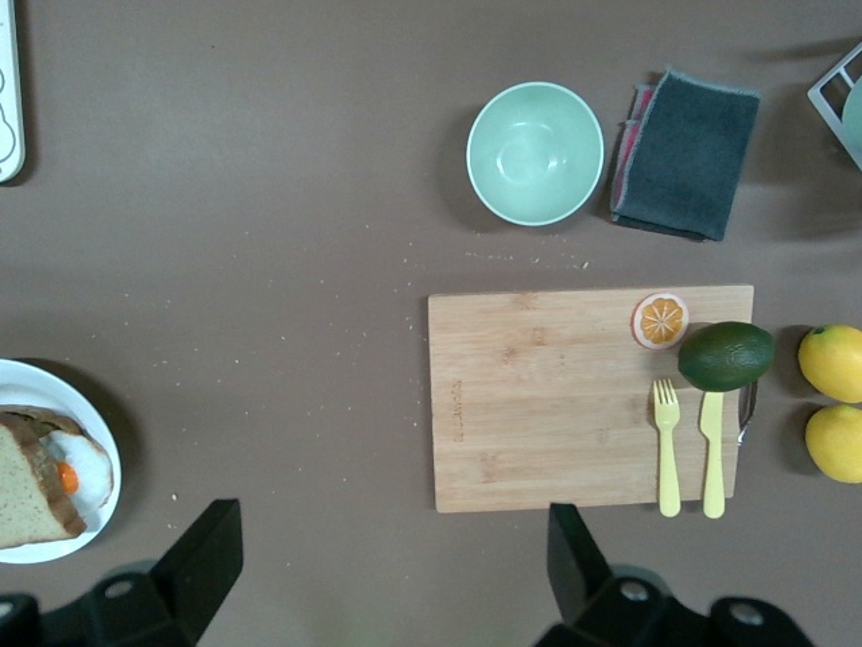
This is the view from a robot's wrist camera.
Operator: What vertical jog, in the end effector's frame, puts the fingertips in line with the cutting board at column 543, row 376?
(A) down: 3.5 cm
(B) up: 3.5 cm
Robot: A
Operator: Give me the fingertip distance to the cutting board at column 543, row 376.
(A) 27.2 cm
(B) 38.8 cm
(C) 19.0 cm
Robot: B
